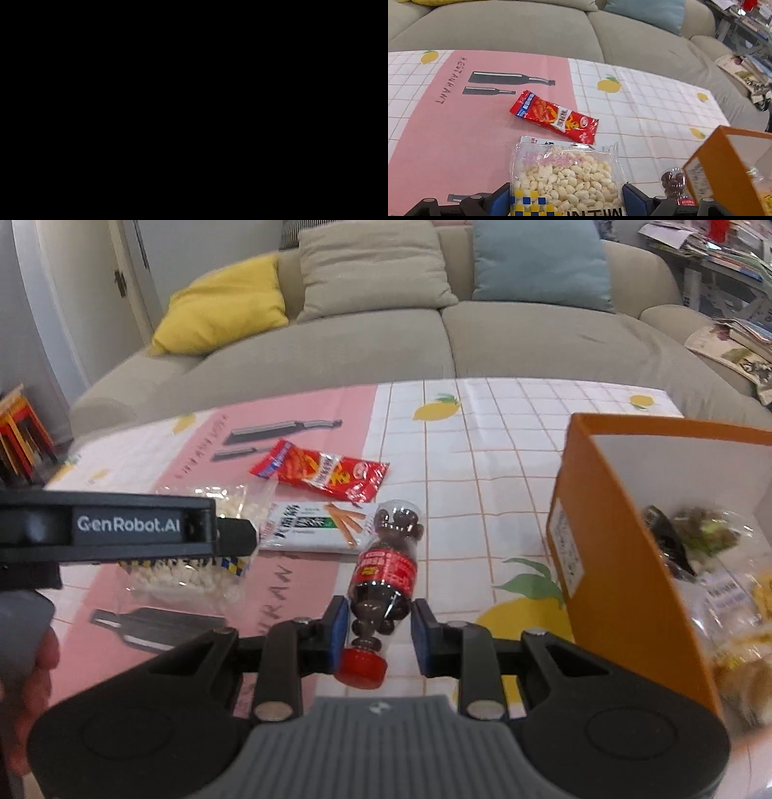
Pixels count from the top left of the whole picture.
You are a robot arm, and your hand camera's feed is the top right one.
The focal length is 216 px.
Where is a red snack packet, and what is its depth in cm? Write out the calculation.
Location: (553, 116)
Opposite edges: (516, 101), (595, 134)
Apparent size = √((595 - 516)² + (134 - 101)²) = 86 px
Physical size ≈ 14.0 cm
Distance from the camera = focal length × physical size / apparent size = 216 × 14.0 / 86 = 35.2 cm
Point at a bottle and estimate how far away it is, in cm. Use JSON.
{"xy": [673, 183], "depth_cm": 19.5}
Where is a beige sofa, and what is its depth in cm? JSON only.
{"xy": [511, 29], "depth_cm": 57.7}
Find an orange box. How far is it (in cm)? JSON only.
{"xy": [714, 174], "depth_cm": 26.2}
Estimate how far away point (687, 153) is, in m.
0.379
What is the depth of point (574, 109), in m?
0.391
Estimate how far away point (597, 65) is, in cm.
53.1
